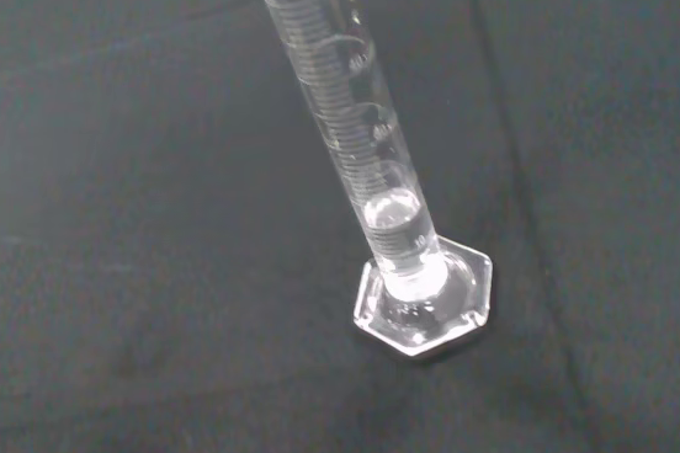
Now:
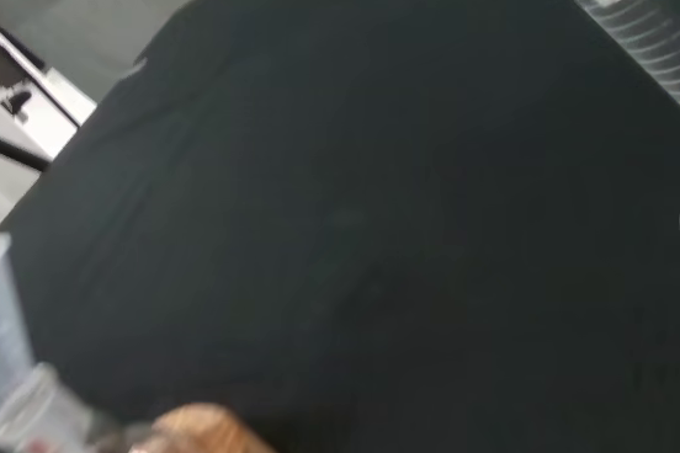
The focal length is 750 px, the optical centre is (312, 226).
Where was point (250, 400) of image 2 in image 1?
[32, 450]
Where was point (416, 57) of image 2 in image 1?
[173, 107]
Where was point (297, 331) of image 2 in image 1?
[74, 381]
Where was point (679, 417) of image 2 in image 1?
[389, 452]
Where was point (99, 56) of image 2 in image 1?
out of view
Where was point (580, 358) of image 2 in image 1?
[321, 406]
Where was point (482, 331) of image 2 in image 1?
[245, 382]
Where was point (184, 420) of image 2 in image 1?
out of view
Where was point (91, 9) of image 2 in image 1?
out of view
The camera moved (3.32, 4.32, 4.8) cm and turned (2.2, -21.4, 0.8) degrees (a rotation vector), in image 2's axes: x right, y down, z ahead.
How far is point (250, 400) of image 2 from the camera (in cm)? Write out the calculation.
Match in image 1: (32, 450)
Lens distortion: small
With the camera's turn undone = (32, 450) rotated by (-2.2, 21.4, -0.8) degrees = (326, 469)
Parallax in x = 326 - 250 = 76 px
Pixels from centre = 326 - 312 = 14 px
Depth = (focal length × move right - pixels from centre × move ahead) / parallax = (750 × 3.32 - 14 × 4.8) / 76 = (2490 - 67.2) / 76 = 2422.8 / 76 = 31.9 cm
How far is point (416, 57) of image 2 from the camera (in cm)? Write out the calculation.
Match in image 1: (173, 107)
Lens distortion: small
With the camera's turn undone = (173, 107) rotated by (-2.2, 21.4, -0.8) degrees = (455, 137)
Parallax in y = 137 - 57 = 80 px
Pixels from centre = 137 - 226 = -89 px
Depth = (focal length × move down - pixels from centre × move ahead) / parallax = (750 × 4.32 - (-89) × 4.8) / 80 = (3240 - (-427.2)) / 80 = 3667.2 / 80 = 45.8 cm
